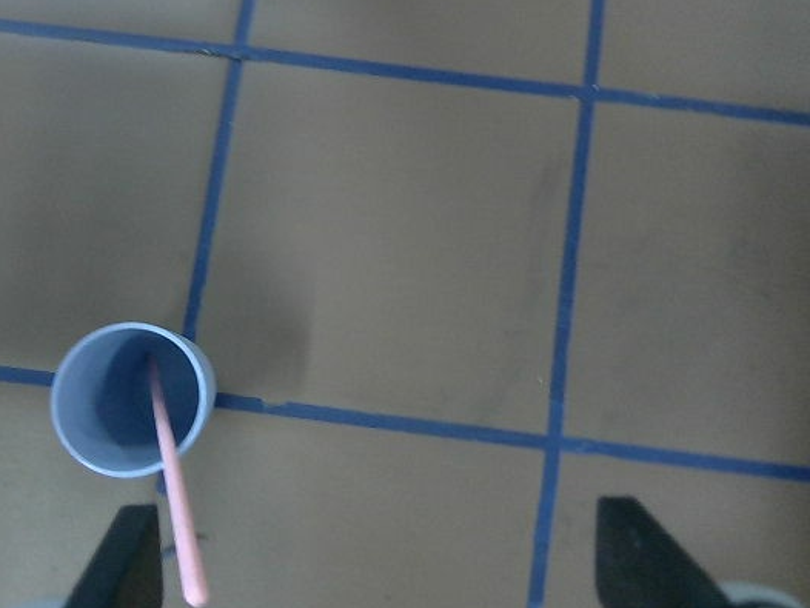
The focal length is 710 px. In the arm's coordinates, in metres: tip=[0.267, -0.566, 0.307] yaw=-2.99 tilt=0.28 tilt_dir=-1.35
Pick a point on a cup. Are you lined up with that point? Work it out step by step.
Cup: at (99, 394)
Where the gripper would land: (351, 434)
Offset right in the picture ≈ -0.149 m
Offset up in the picture ≈ 0.028 m
Picture right, in the arm's axes = (cos(yaw), sin(yaw)) = (cos(-2.99), sin(-2.99)) = (-0.989, -0.151)
Picture up, in the arm's axes = (-sin(yaw), cos(yaw)) = (0.151, -0.989)
Move = offset right × picture right + offset up × picture up = -0.149 × (-0.989, -0.151) + 0.028 × (0.151, -0.989) = (0.152, -0.005) m
Target = tip + move = (0.267, -0.566) + (0.152, -0.005) = (0.419, -0.571) m
Distance to move = √(0.152² + (-0.005)²) = 0.152 m
Lined up (within 0.02 m)? 0.152 ≥ 0.02, so no
